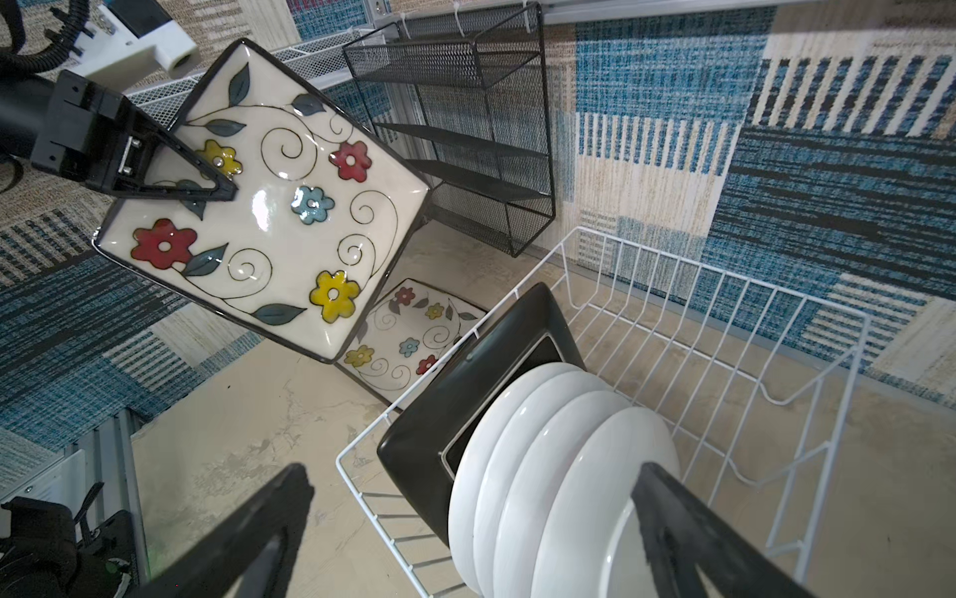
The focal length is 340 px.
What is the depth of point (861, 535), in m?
0.311
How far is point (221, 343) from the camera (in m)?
0.685
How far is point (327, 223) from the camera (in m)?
0.337
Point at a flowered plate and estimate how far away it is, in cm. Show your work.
Location: (284, 258)
Edges: (208, 307), (341, 111)
Size in pixels = sqrt((341 - 208)^2 + (307 - 111)^2) = 237 px
Real size: about 21.4 cm
Depth = focal length * real size / size in pixels = 340 * 21.4 / 237 = 30.7 cm
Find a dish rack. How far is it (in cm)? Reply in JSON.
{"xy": [705, 341], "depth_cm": 48.5}
